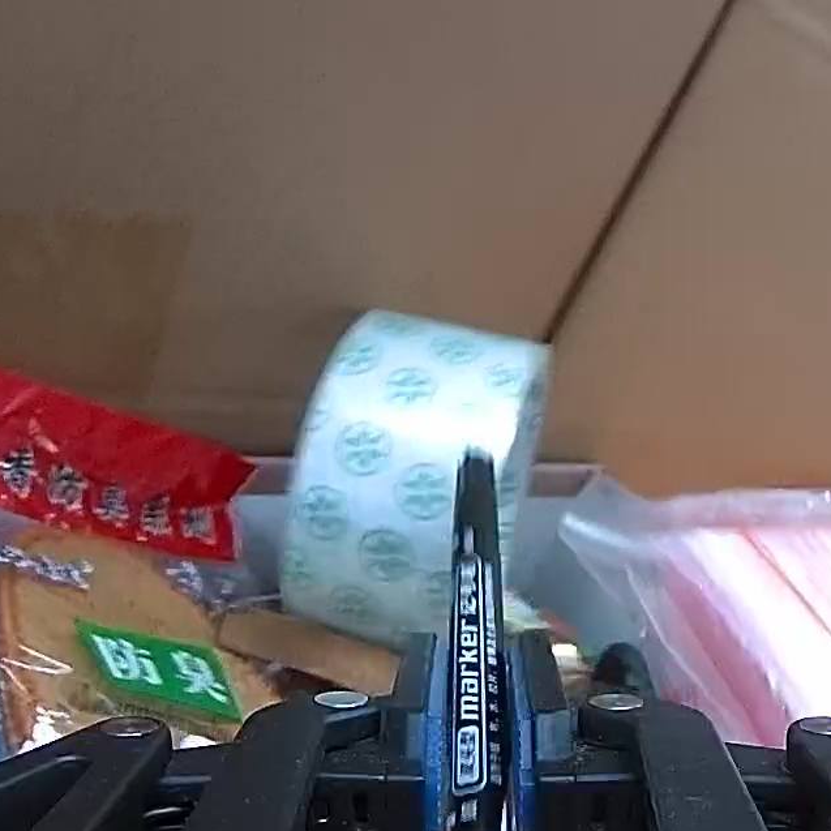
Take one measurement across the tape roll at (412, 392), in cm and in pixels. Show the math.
Real size: about 7.7 cm
Opposite edges: (369, 637), (446, 326)
Apparent size = sqrt((446 - 369)^2 + (637 - 326)^2) = 320 px
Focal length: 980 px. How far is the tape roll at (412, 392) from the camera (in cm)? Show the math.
Depth = focal length * real size / apparent size = 980 * 7.7 / 320 = 23.6 cm
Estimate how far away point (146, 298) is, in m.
0.235
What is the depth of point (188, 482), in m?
0.269
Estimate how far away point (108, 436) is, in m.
0.249
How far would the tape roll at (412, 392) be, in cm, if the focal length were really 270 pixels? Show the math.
Depth = focal length * real size / apparent size = 270 * 7.7 / 320 = 6.5 cm
